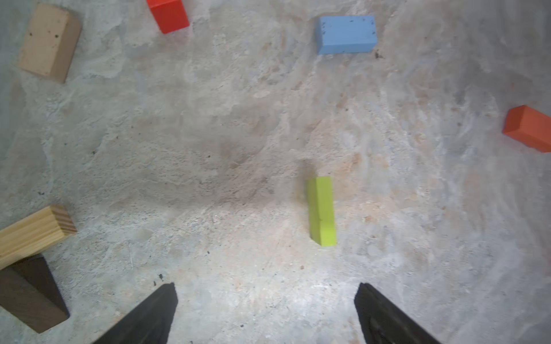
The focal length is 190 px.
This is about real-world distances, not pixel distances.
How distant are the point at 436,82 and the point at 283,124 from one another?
189 mm

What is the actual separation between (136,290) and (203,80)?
0.681ft

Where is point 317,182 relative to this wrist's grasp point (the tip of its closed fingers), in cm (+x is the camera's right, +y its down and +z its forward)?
(4.8, -5.1, 8.4)

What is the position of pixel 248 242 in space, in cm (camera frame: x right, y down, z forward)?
(-1.9, 5.7, 20.0)

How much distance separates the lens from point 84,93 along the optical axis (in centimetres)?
19.1

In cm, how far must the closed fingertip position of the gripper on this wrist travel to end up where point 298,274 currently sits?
12.2

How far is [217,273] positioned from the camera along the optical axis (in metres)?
0.196

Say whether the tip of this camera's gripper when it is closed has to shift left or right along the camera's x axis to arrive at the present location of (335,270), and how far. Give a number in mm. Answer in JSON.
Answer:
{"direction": "right", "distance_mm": 75}

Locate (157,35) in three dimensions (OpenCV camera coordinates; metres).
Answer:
(-0.112, -0.143, 0.199)

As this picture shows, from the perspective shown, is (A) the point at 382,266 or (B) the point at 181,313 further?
(A) the point at 382,266

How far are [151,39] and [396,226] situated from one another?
0.323 metres

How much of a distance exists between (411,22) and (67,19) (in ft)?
1.179

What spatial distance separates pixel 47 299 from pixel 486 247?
45.7cm

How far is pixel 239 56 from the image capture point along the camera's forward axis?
206 millimetres

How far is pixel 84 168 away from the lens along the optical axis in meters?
0.188

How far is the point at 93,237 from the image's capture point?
186 millimetres

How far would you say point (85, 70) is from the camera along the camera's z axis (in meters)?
0.192

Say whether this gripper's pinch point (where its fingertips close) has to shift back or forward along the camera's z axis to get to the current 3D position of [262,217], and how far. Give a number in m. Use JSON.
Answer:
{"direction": "forward", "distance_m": 0.108}

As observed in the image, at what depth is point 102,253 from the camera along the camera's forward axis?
187 mm

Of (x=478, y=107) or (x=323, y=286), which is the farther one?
(x=478, y=107)

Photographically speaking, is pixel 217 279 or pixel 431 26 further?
pixel 431 26

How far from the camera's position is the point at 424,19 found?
228 mm

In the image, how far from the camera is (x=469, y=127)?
0.228 m

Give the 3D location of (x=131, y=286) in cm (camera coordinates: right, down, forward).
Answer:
(-13.1, 9.4, 18.8)

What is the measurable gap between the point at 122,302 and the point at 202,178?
13.5cm
